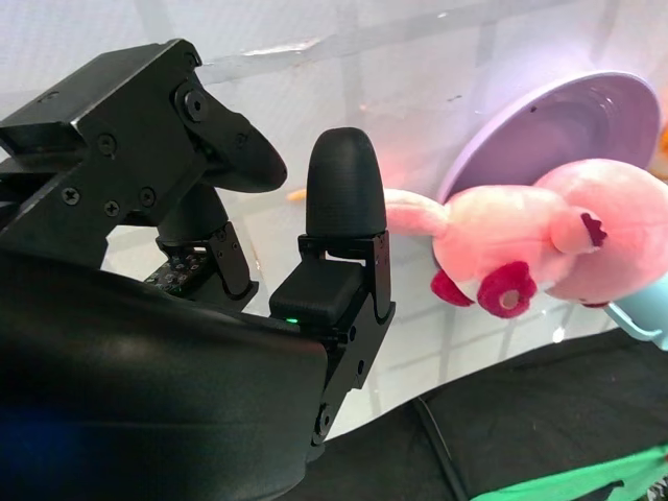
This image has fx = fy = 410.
Checking: how far is the doll at pixel (x=543, y=235) from the surface at (x=519, y=419)?
A: 150.3 cm
B: 68.9 cm
C: 101.7 cm
=> B
What's the length of the vector from the surface at (x=543, y=484) to the surface at (x=578, y=28)?
A: 120.4 cm
B: 75.9 cm
=> B
camera distance: the surface at (x=129, y=265) less than the surface at (x=123, y=46)?
A: No
B: Yes
=> A
How far away does the surface at (x=543, y=484) sit from the point where this was shot?
A: 73.3 cm
B: 119.2 cm
=> A
